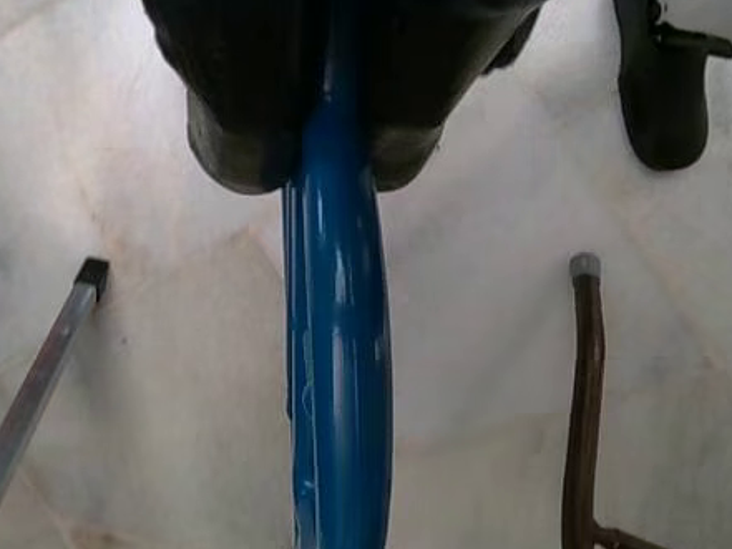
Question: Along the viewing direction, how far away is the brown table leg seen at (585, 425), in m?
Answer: Depth: 0.523 m.

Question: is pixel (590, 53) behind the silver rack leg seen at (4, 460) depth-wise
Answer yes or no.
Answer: Yes

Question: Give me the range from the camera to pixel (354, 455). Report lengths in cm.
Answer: It's roughly 7.6 cm from the lens.

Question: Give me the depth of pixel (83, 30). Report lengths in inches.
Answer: Maybe 23.0 in.

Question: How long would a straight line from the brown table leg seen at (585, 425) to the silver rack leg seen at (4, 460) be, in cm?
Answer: Around 41.7 cm, point to point.

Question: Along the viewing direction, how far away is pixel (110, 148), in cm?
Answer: 59.5 cm.

